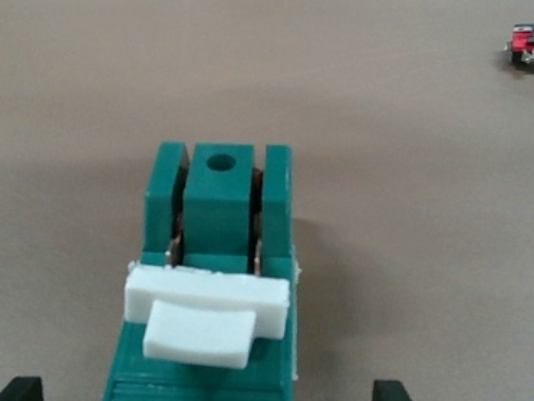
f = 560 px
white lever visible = YES
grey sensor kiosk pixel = not in the image
